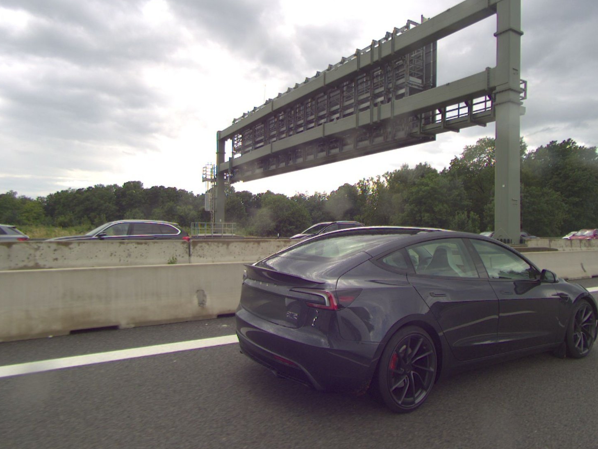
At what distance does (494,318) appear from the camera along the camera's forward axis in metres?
4.04

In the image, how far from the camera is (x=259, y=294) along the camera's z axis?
3558 millimetres

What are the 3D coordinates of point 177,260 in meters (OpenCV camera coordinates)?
(-3.17, 0.89, 10.33)

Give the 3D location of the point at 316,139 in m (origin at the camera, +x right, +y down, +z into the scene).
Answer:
(1.04, -5.00, 24.89)

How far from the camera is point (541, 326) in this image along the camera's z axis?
20.7 feet

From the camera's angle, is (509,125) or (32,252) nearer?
(32,252)

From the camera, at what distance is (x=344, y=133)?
75.9 feet

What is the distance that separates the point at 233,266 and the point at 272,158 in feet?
88.1

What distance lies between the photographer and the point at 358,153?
2388 centimetres

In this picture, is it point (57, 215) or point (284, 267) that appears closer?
point (284, 267)

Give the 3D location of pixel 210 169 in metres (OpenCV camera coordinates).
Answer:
(-8.25, -4.87, 36.86)

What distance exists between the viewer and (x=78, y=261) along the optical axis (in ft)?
29.5

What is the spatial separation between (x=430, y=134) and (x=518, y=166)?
5559 millimetres

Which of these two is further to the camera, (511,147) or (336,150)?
(336,150)

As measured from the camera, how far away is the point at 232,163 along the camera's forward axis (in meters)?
34.1

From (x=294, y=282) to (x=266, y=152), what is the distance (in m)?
26.7

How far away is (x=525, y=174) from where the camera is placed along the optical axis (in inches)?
558

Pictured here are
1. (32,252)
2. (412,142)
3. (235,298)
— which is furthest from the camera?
(412,142)

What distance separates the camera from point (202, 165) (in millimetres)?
37779

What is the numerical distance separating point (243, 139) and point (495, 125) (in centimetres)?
2303

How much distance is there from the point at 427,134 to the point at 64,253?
1589cm

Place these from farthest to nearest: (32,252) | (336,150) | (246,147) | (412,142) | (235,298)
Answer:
(246,147)
(336,150)
(412,142)
(32,252)
(235,298)

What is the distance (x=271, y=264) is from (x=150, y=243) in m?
7.75
